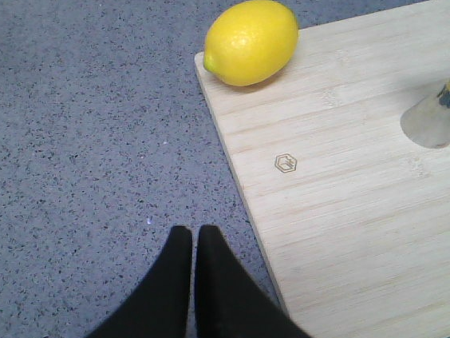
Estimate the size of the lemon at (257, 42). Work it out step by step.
Real size: about 7.5 cm
Opposite edges: (205, 42), (296, 42)
Apparent size = 296 - 205 = 91 px
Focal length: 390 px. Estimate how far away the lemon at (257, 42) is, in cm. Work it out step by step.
Depth = focal length * real size / apparent size = 390 * 7.5 / 91 = 32.1 cm
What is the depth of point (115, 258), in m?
0.29
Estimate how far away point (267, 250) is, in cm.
27.2
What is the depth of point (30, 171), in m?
0.34
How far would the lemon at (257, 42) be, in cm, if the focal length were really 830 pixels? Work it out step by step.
Depth = focal length * real size / apparent size = 830 * 7.5 / 91 = 68.4 cm
